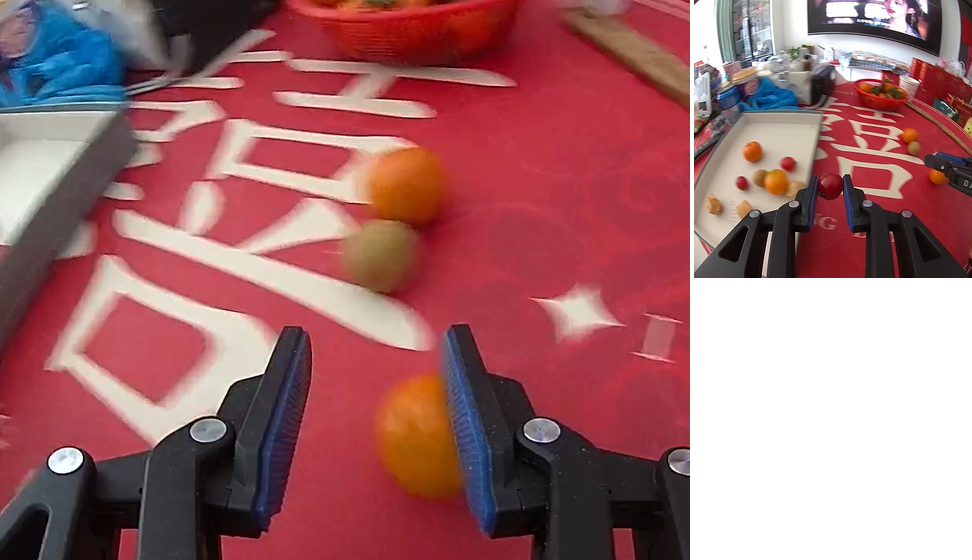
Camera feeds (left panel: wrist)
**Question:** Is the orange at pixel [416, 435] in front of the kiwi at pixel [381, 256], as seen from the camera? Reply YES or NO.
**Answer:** YES

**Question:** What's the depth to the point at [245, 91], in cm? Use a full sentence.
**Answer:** The point at [245, 91] is at a depth of 29.8 cm.

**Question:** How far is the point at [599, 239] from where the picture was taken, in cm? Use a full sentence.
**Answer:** Seen from the camera, the point at [599, 239] lies at a depth of 17.2 cm.

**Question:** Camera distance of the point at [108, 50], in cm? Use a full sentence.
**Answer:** Along the camera's viewing axis, the point at [108, 50] is 32.0 cm out.

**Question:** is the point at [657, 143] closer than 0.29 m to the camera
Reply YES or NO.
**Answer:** YES

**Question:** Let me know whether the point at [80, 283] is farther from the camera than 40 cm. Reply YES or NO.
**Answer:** NO

